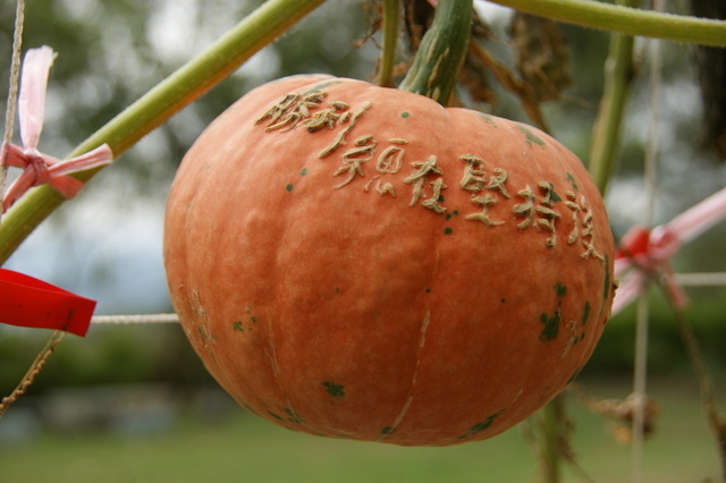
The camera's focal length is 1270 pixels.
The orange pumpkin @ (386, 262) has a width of 9 inches.
